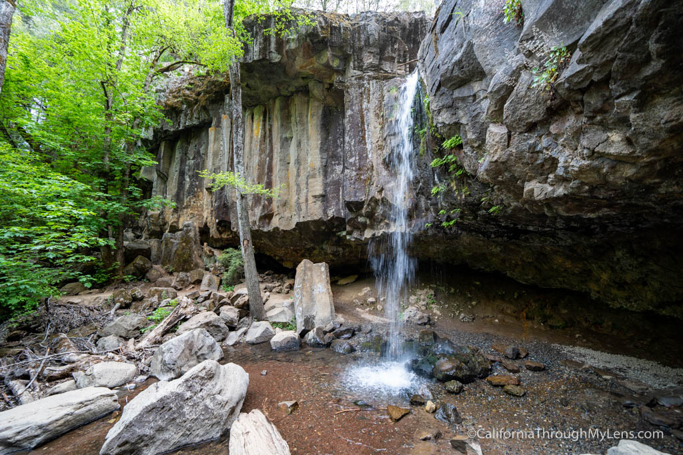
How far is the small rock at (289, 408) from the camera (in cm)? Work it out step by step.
Edges: (277, 406), (298, 406)
Real size ≈ 31.3 cm
Size in the image = 298 − 277 = 21 px
Focal length ≈ 260 px
Distance from the camera = focal length × real size / size in the image = 260 × 31.3 / 21 = 387.5 cm
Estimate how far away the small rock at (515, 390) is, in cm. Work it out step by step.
Edges: (502, 388), (526, 392)
Real size ≈ 38.1 cm
Size in the image = √((526 − 502)² + (392 − 388)²) = 24 px
Distance from the camera = focal length × real size / size in the image = 260 × 38.1 / 24 = 412.8 cm
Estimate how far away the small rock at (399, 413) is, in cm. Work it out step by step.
Edges: (386, 411), (410, 411)
Real size ≈ 34.3 cm
Size in the image = 410 − 386 = 24 px
Distance from the camera = focal length × real size / size in the image = 260 × 34.3 / 24 = 371.6 cm
